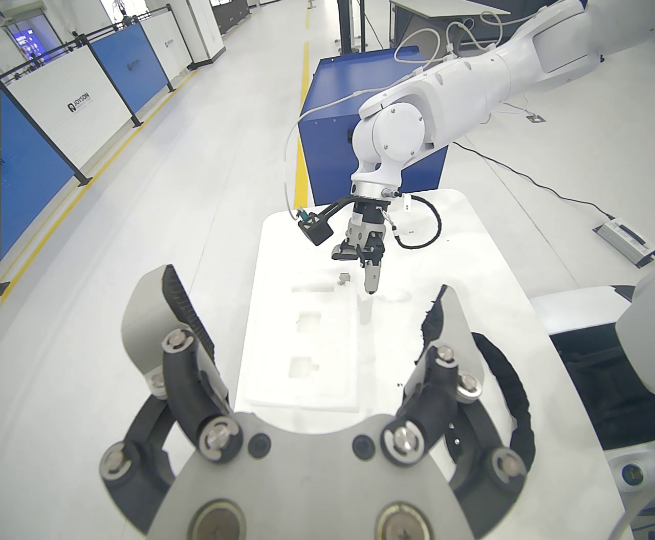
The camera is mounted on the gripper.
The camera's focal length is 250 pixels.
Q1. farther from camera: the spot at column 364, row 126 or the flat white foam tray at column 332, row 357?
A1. The flat white foam tray at column 332, row 357

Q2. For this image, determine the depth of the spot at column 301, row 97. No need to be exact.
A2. 288 centimetres

